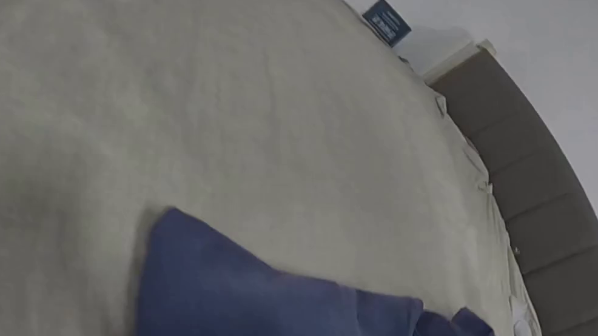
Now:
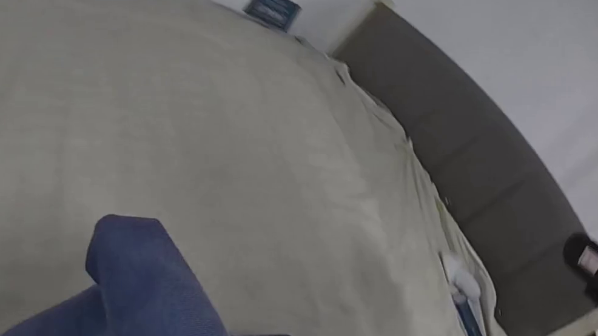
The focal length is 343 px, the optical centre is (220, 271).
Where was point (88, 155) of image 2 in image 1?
[292, 89]
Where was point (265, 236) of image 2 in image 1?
[418, 231]
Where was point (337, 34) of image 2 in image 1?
[438, 66]
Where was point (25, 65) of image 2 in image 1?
out of view
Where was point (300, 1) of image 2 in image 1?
[412, 24]
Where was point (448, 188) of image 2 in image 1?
[517, 240]
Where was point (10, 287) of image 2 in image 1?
[236, 191]
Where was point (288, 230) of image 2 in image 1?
[430, 233]
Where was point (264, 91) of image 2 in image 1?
[397, 97]
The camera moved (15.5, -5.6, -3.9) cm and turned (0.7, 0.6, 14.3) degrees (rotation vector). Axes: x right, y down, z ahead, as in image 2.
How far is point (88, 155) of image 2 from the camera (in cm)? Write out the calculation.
Same point in image 1: (292, 89)
Lens distortion: too large to triangulate
Estimated depth: about 32.3 cm
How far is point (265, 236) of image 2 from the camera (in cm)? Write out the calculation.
Same point in image 1: (418, 231)
Lens distortion: too large to triangulate
Estimated depth: about 39.4 cm
